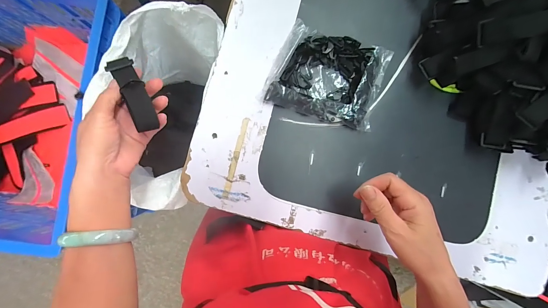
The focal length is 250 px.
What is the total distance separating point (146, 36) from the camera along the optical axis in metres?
0.511

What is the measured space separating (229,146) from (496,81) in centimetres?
39.1

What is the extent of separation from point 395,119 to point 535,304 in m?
0.945

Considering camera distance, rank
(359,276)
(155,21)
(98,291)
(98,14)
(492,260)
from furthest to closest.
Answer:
(98,14) → (155,21) → (492,260) → (359,276) → (98,291)

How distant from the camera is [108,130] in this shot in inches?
10.73

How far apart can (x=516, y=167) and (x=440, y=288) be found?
292mm

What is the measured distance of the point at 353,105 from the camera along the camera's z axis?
0.389 metres

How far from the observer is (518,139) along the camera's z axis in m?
0.353

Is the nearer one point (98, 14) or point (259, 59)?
point (259, 59)

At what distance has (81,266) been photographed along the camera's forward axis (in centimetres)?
25.5

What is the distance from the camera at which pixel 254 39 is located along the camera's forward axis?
0.417m

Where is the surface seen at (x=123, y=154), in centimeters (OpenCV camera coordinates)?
(-17.9, 0.1, 29.7)

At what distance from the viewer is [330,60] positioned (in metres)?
0.407

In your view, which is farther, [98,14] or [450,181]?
[98,14]

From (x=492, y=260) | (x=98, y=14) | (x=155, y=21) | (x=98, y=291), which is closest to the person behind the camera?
(x=98, y=291)

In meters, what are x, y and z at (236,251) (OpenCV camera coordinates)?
(-0.055, 0.143, 0.367)

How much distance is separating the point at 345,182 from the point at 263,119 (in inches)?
6.59

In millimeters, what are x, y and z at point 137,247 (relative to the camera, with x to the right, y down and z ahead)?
(-575, 393, 1051)

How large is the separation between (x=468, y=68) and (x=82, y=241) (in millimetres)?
517

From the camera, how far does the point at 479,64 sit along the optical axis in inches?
13.47

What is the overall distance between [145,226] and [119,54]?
33.14 inches

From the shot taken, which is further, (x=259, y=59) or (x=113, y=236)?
(x=259, y=59)

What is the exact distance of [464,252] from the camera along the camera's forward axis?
0.401 m
